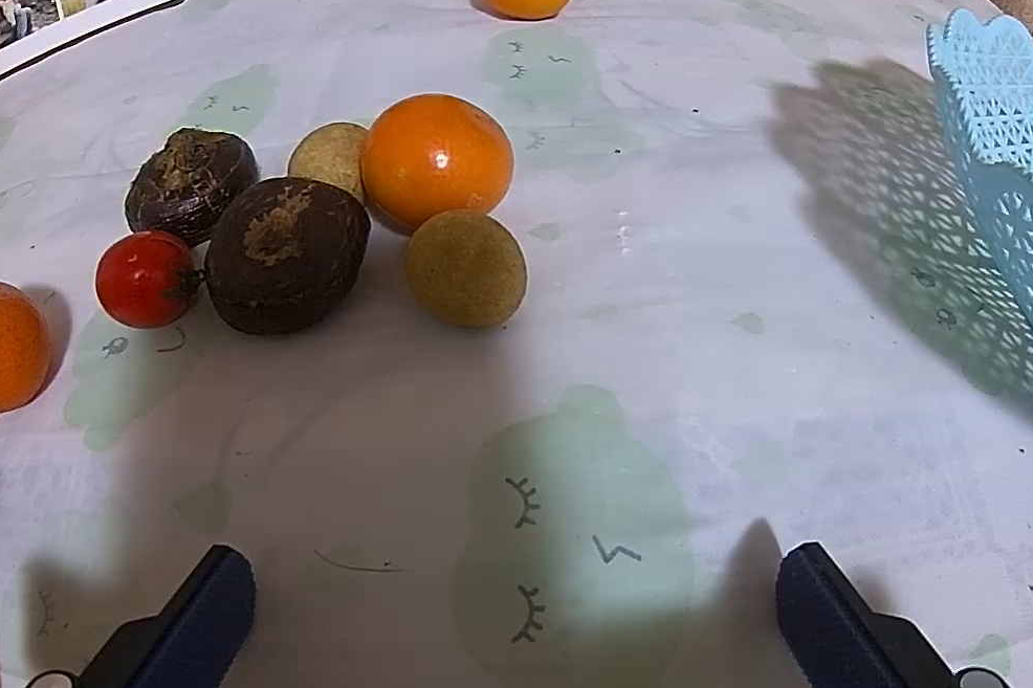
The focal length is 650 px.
Turning the photo upside down by flipping it top to bottom, on which side would the dark fruit at (x=285, y=256) appear, left or right?
left
If a tool must reach the dark fruit at (x=285, y=256) from the side facing the small brownish-yellow fruit at (x=465, y=270), is that right or left, from the camera's view?
right
